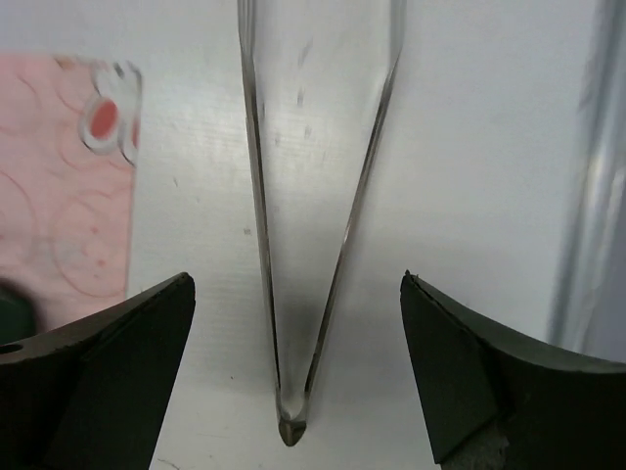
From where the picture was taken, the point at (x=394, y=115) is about 8.8 in away.
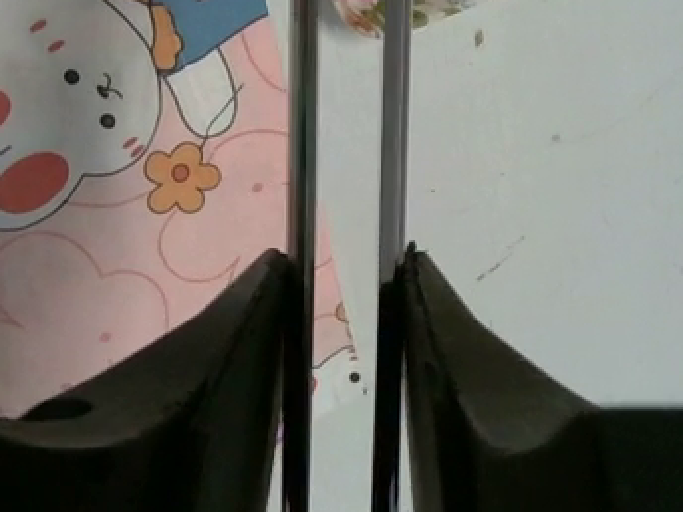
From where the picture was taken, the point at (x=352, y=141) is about 11.6 in away.
